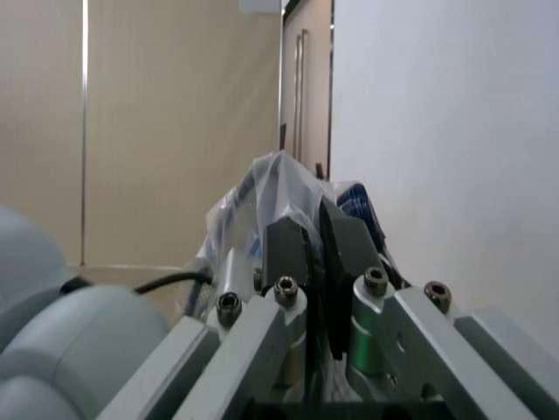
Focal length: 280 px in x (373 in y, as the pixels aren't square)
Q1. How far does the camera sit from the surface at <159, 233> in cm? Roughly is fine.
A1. 203 centimeters.

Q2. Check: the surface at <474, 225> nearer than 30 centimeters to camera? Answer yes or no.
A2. No.

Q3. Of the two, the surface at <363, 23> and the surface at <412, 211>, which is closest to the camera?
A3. The surface at <412, 211>.

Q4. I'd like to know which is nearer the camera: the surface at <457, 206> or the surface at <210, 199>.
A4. The surface at <457, 206>.

